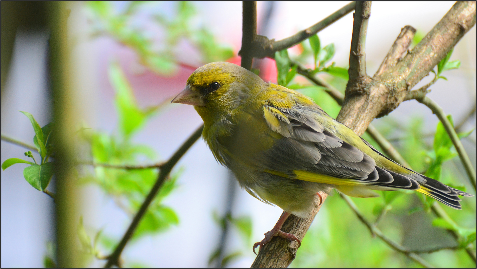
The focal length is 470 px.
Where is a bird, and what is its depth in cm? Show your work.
Position in the image: (290, 145)
Edges: (178, 95), (460, 207)
Apparent size = sqrt((460 - 178)**2 + (207 - 95)**2) = 303 px
Real size ~ 14.3 cm
Distance from the camera = focal length * real size / apparent size = 470 * 14.3 / 303 = 22.2 cm
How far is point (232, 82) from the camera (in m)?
0.234
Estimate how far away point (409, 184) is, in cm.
20.1
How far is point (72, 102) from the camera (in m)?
0.137
